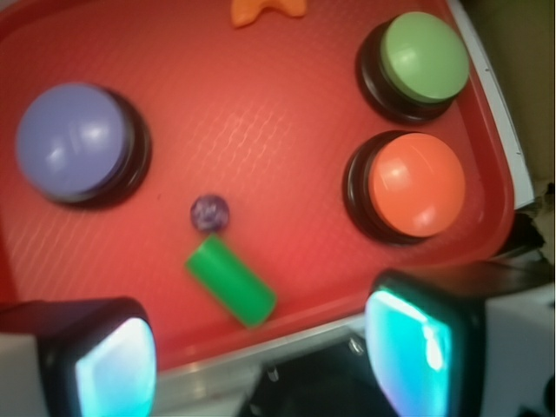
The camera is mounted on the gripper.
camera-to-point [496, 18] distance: 24.7 centimeters.
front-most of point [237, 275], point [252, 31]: Point [237, 275].
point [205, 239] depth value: 20.6 centimeters.
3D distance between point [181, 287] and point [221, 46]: 18.5 centimeters.
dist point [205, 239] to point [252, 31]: 16.7 centimeters.
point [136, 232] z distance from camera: 20.1 centimeters.
